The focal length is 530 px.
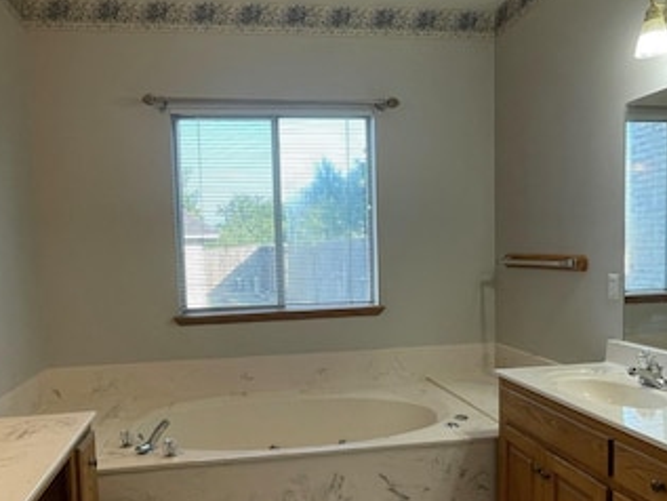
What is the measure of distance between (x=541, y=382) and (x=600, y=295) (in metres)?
0.61

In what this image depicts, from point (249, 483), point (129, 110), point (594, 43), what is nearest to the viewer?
point (249, 483)

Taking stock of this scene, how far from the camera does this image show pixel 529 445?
1965mm

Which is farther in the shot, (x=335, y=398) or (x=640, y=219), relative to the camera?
(x=335, y=398)

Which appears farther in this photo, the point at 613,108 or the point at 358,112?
the point at 358,112

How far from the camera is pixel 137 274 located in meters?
2.85

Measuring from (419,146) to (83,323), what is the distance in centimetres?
215

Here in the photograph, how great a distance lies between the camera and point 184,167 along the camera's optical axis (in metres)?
2.93

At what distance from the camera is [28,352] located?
97.4 inches

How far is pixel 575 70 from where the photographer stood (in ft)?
8.26

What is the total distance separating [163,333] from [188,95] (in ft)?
4.28

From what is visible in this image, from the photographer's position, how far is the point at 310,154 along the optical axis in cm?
308

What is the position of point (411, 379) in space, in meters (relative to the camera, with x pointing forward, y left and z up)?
(3.11, -0.45, -0.78)

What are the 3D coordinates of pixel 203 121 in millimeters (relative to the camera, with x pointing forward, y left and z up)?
(2953, 736, 702)

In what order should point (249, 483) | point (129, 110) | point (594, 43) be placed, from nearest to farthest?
point (249, 483) < point (594, 43) < point (129, 110)

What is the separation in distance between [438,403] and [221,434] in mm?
1161

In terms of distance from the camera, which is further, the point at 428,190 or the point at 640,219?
the point at 428,190

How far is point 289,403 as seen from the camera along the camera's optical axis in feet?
9.38

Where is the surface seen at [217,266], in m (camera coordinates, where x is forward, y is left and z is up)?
(2.97, 0.67, -0.10)

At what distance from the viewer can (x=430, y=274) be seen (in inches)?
126

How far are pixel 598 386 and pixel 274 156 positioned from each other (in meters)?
1.97

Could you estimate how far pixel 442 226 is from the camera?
3.21 metres

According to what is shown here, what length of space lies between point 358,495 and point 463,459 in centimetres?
48
